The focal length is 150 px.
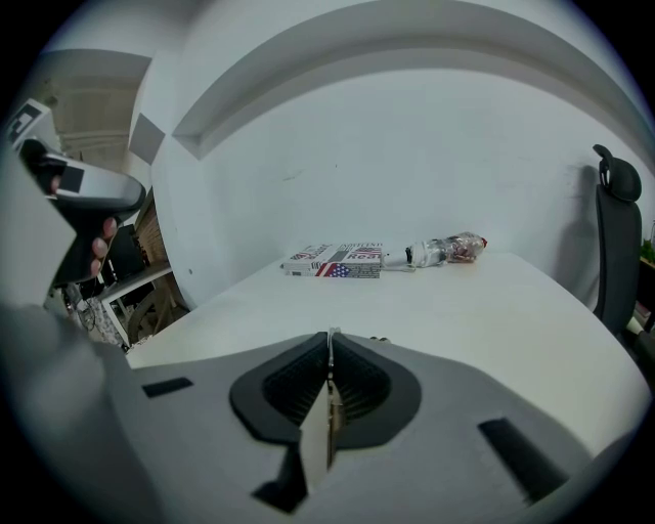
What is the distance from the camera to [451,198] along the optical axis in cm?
34.4

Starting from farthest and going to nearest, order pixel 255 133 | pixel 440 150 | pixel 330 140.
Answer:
pixel 255 133
pixel 330 140
pixel 440 150

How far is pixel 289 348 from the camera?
80mm

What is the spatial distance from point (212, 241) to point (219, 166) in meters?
0.405

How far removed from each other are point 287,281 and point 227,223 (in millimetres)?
554

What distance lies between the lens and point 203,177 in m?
0.654

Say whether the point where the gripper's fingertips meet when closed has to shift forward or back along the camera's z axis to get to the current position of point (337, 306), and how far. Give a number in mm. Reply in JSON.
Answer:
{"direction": "forward", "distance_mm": 160}

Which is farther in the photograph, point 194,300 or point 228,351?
point 194,300

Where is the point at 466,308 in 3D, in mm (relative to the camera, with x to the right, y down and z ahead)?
(223, 81, 193)

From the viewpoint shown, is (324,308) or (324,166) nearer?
(324,308)

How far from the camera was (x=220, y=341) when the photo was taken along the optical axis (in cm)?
20.7

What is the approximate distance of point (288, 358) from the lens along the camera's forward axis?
6.9 cm

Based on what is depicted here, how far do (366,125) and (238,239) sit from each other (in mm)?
705

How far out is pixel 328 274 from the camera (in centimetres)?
37.2

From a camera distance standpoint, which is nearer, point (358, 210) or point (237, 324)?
point (237, 324)

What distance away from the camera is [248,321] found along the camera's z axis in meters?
0.252

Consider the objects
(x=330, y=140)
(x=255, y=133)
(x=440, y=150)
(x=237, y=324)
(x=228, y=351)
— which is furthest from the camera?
(x=255, y=133)

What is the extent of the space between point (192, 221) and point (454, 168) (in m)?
1.107

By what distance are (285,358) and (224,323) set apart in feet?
0.857

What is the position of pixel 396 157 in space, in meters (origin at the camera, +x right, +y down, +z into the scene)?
(0.190, -0.281, 0.363)

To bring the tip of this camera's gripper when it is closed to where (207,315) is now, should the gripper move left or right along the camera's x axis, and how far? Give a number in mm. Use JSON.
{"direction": "left", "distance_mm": 257}

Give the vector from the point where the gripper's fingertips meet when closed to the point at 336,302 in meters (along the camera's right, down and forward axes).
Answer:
(0.022, 0.029, 0.172)

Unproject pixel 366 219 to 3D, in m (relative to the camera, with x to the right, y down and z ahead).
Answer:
(0.119, -0.118, 0.455)

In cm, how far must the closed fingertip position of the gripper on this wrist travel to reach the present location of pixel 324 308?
16.4

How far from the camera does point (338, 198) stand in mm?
463

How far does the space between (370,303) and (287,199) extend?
0.455 m

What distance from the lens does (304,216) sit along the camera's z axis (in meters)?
0.526
